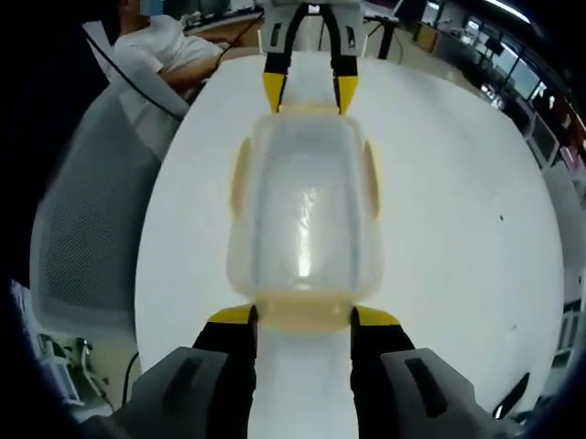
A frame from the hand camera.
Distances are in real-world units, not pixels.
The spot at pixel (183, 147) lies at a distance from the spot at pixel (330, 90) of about 273mm.
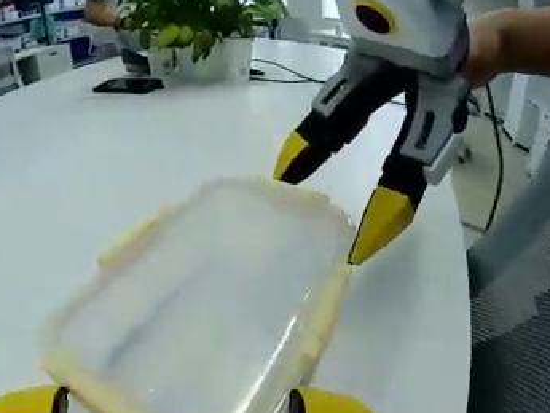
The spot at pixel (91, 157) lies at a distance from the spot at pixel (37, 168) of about 78mm.
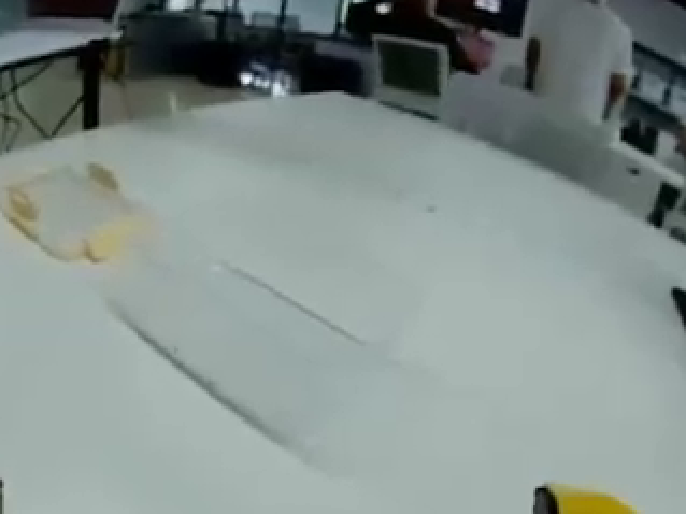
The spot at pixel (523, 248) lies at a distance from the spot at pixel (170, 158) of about 474mm.
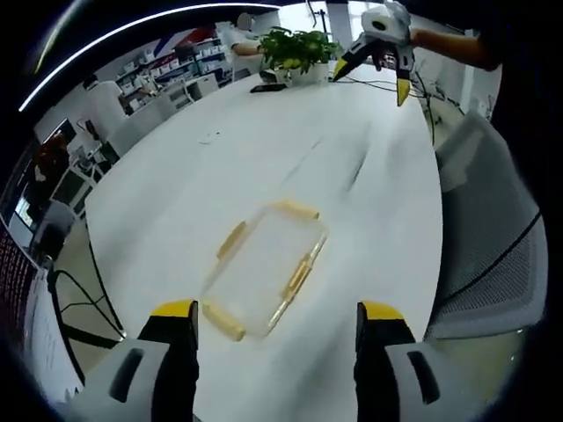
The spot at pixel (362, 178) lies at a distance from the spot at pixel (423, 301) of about 222mm.
